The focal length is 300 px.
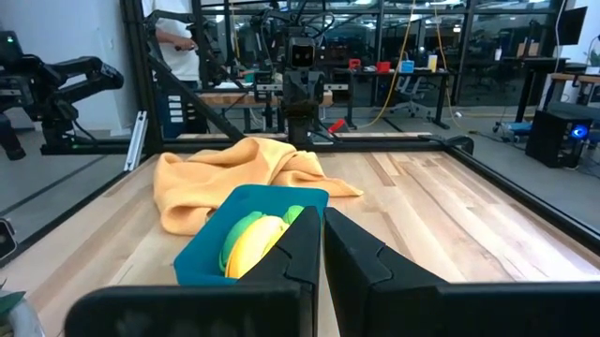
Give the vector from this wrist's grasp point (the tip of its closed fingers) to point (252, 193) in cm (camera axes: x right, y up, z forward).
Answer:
(-7.3, -1.8, 30.6)

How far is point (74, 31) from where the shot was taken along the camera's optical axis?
3183 mm

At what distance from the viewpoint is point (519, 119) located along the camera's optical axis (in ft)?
12.36

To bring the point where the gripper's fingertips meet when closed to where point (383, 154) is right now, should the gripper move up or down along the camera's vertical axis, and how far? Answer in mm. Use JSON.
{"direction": "up", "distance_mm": 46}

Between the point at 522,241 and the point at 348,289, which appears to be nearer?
the point at 348,289

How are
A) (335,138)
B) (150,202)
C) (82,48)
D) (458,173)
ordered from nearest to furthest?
(150,202)
(458,173)
(335,138)
(82,48)

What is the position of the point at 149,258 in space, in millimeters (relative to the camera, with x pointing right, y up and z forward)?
(-182, -113, 370)

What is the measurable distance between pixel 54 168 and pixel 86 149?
9.450ft

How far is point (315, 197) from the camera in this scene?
1.304ft

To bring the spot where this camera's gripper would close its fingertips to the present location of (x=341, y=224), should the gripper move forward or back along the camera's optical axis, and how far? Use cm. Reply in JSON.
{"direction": "back", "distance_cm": 2.0}

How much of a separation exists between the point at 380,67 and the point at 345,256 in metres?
3.95

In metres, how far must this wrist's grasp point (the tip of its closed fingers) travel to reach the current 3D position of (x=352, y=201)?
0.41

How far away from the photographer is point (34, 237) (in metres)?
0.41

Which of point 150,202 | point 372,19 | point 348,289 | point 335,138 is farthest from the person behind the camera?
point 372,19

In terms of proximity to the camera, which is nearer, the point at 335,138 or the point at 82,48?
the point at 335,138

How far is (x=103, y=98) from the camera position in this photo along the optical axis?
3402 mm

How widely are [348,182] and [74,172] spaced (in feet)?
9.74

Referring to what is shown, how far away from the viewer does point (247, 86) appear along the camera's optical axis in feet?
6.30

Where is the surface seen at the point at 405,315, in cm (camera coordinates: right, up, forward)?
(1.6, -2.2, 4.5)

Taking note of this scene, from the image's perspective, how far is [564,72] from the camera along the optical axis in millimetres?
2996

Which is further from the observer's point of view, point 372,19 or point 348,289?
point 372,19

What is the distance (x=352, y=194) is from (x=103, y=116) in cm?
379.6

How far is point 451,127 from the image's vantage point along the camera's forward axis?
401.7 centimetres

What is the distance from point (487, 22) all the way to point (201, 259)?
5.02m

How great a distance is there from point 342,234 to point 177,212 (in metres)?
0.40

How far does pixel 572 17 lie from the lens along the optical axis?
2983 millimetres

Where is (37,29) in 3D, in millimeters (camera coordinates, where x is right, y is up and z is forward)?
(-2706, 1416, 3125)
